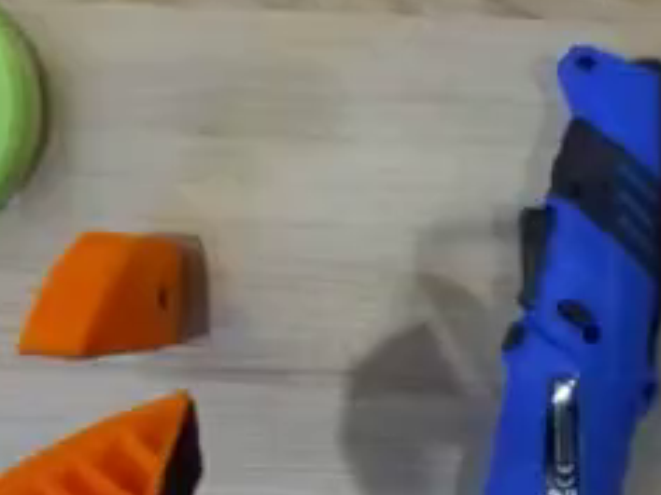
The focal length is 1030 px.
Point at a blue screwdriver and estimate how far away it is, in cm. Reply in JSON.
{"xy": [606, 222], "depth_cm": 33.5}
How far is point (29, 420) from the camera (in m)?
0.390
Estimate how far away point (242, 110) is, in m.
0.375
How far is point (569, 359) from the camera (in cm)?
33.5
